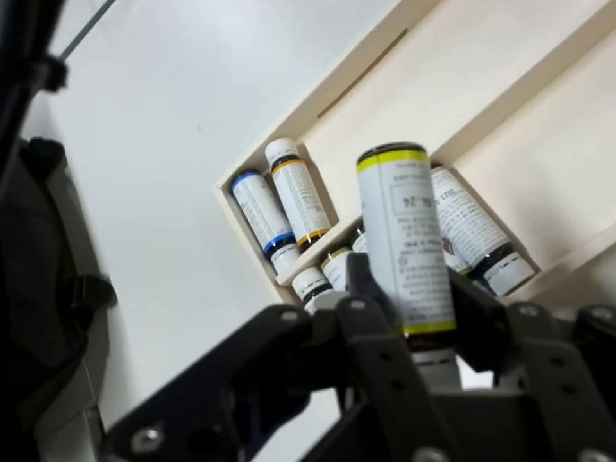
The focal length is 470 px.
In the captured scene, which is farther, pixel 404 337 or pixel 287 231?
pixel 287 231

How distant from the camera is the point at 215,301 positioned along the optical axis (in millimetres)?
358

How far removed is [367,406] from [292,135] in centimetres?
26.4

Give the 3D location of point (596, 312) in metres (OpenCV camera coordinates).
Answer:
(0.075, 0.021, 0.120)

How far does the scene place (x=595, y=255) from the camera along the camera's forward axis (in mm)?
217

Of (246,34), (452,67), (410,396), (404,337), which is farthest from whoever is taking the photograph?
(246,34)

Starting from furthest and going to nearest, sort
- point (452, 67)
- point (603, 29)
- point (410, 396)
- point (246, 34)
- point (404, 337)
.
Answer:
point (246, 34)
point (452, 67)
point (603, 29)
point (404, 337)
point (410, 396)

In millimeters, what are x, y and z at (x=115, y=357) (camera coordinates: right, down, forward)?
(-165, 109, 406)

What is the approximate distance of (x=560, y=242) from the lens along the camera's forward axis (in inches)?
9.63

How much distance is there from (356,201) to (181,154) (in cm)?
16.9

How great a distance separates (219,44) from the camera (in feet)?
1.281

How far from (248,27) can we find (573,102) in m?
0.246

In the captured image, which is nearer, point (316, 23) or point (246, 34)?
point (316, 23)

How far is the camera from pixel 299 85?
1.126 ft

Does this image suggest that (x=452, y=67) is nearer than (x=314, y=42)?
Yes

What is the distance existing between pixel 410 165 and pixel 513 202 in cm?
13.4

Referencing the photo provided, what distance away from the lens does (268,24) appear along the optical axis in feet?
1.200

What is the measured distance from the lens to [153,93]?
16.72 inches

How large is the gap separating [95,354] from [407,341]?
36.5cm

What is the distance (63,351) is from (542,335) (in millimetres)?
391

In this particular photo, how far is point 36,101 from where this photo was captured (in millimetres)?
521

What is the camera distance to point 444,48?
29.3cm

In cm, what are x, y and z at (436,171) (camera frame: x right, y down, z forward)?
(7.2, -3.3, 26.1)
